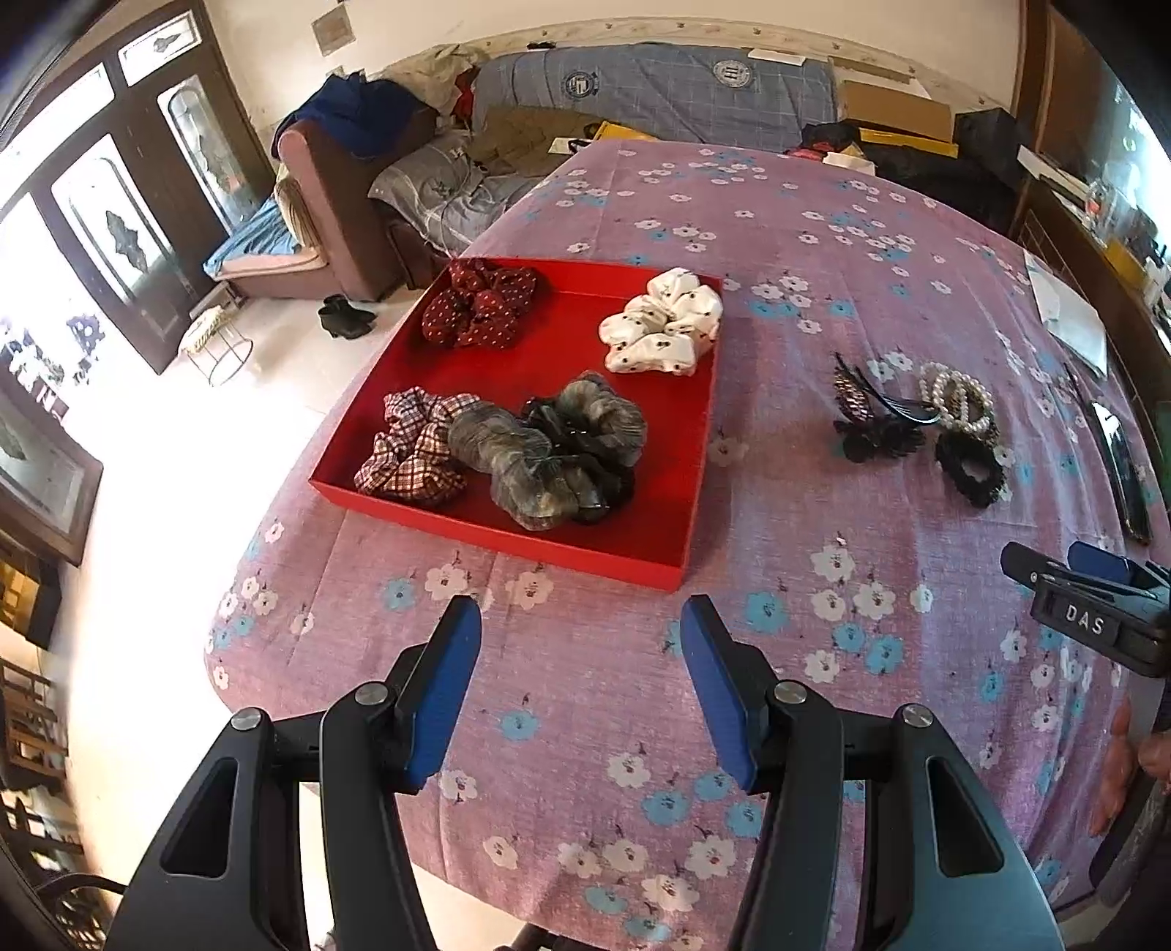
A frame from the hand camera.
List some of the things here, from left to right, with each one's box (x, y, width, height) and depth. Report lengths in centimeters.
- brown sofa: [231, 107, 206, 194]; 148.7 cm
- red tray: [310, 259, 405, 332]; 24.4 cm
- black shoe: [319, 308, 53, 31]; 158.7 cm
- dark red scrunchie: [421, 258, 117, 90]; 31.8 cm
- white scrunchie: [599, 268, 123, 107]; 29.6 cm

